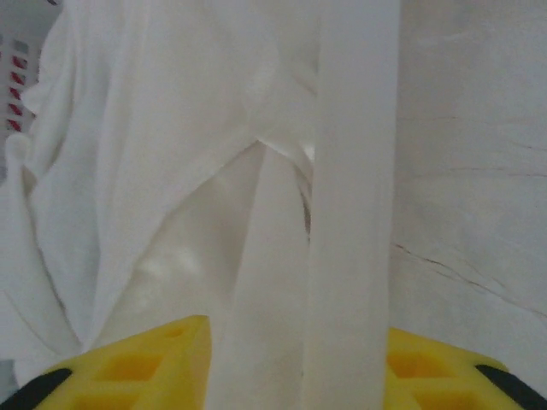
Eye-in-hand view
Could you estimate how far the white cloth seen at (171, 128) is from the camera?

Depth: 18.9 cm.

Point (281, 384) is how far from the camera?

It's 16.3 cm away.

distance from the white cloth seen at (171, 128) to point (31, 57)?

12.5 cm or so.

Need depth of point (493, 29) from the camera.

Point (493, 29) sits about 14.0 cm away.

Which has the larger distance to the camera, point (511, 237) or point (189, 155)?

The more distant is point (189, 155).

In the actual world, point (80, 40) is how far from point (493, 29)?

Approximately 22.6 cm.

